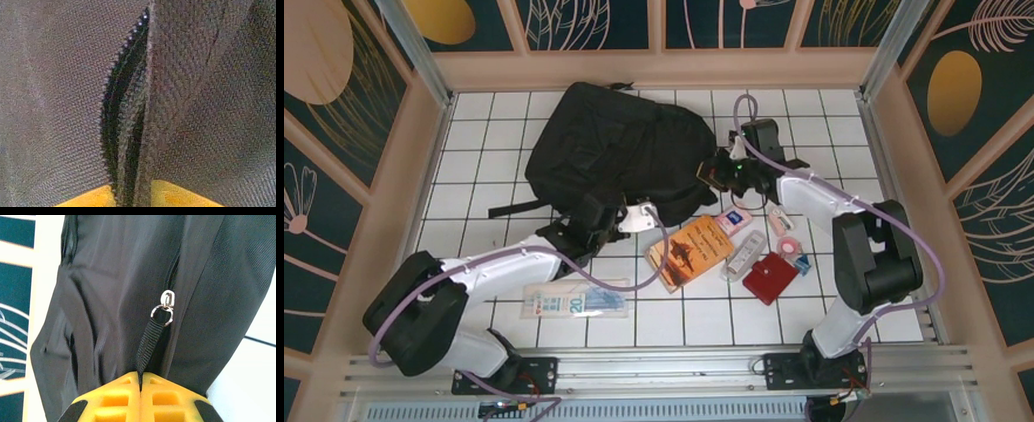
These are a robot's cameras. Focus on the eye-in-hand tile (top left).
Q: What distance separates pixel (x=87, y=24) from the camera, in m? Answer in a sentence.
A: In this image, the depth of pixel (x=87, y=24) is roughly 0.169 meters.
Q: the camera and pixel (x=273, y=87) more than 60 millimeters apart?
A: Yes.
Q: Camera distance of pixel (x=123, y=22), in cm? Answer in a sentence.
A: The distance from the camera to pixel (x=123, y=22) is 15.5 centimeters.
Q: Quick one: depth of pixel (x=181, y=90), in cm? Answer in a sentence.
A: From the lens, pixel (x=181, y=90) is about 7.7 centimeters away.
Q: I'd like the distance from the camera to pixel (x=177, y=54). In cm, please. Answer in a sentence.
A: From the viewpoint of this photo, pixel (x=177, y=54) is 7.2 centimeters away.
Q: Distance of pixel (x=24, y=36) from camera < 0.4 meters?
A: Yes.
